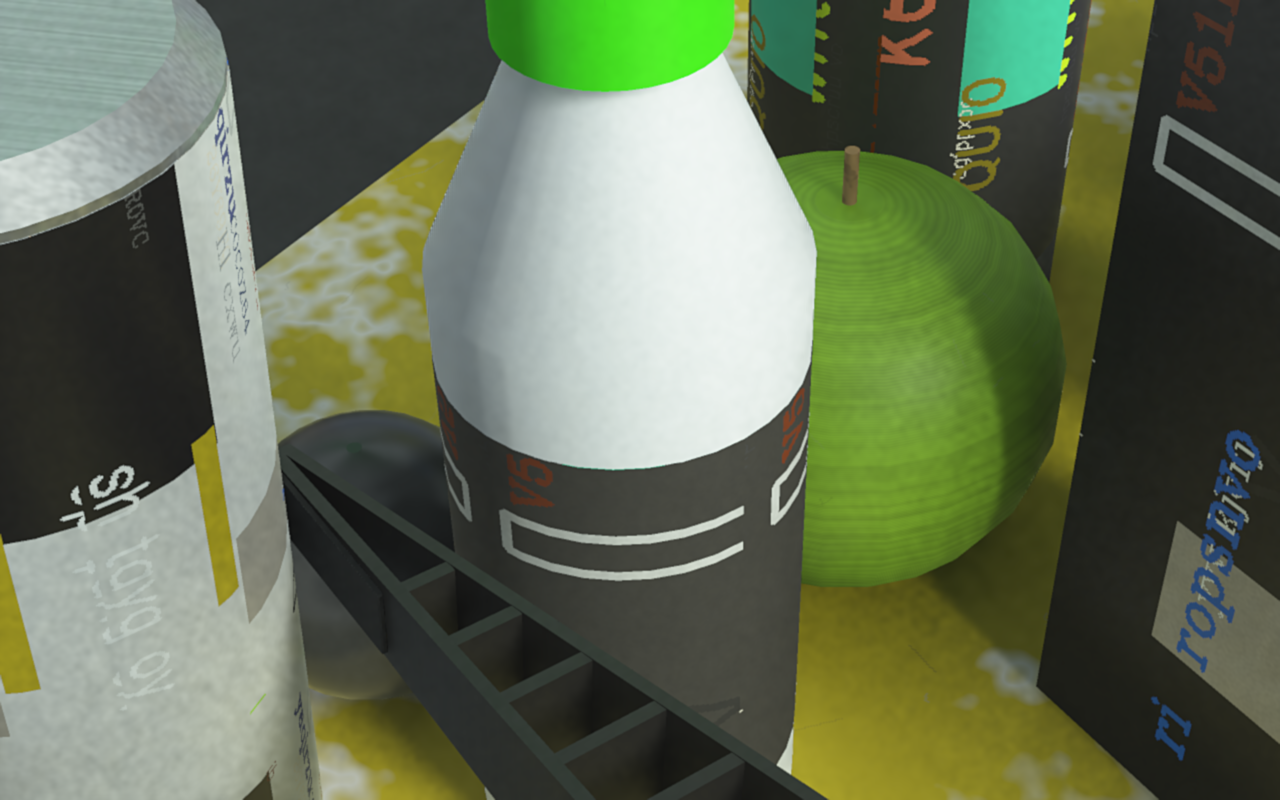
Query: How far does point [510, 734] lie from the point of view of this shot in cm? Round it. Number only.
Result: 19
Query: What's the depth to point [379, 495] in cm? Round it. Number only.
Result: 31
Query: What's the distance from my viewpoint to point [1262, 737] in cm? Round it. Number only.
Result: 29
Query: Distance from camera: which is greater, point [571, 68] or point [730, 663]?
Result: point [730, 663]
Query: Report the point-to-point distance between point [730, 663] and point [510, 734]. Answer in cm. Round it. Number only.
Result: 9
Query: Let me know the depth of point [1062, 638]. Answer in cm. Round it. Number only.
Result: 32
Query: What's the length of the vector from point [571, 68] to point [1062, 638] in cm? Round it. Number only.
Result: 15
